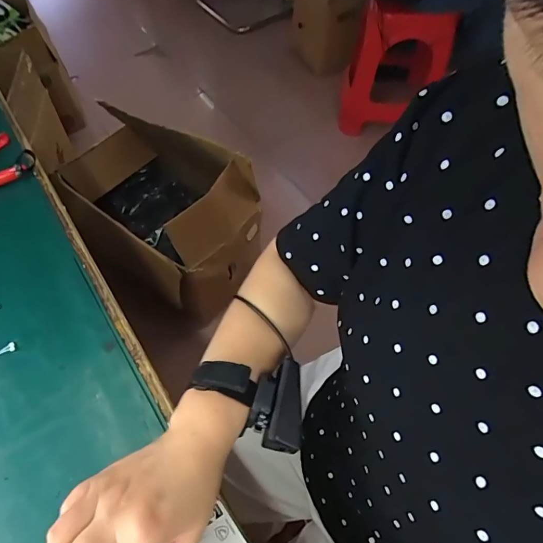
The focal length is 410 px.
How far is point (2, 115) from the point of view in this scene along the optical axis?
1.953 ft

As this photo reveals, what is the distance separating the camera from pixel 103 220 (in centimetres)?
110.4

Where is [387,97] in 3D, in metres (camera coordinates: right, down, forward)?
(0.464, -0.716, 1.798)

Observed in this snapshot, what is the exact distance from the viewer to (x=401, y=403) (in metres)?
0.284

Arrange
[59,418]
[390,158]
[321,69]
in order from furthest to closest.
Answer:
[321,69] → [59,418] → [390,158]

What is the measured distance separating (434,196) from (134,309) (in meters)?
1.033

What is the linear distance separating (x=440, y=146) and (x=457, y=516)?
22.2cm

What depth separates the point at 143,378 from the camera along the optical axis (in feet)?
1.260

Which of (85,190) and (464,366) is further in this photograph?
(85,190)

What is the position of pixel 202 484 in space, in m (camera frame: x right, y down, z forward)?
(-0.050, 0.151, 0.276)

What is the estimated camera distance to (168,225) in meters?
0.921

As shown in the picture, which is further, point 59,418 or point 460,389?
point 59,418

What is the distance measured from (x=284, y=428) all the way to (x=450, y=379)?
0.126 metres

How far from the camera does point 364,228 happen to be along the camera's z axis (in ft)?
1.066

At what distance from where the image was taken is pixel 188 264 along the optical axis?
1007mm

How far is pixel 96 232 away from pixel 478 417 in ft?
3.426

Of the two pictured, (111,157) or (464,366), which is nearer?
(464,366)

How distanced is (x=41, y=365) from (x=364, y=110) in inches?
64.64

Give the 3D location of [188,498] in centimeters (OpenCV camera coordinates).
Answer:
(-5.8, 15.5, 26.5)

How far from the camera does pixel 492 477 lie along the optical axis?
0.760 feet

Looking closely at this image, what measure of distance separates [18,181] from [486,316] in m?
0.565

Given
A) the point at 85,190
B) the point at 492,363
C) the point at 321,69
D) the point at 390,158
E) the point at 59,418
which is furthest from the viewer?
the point at 321,69

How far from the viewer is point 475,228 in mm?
250
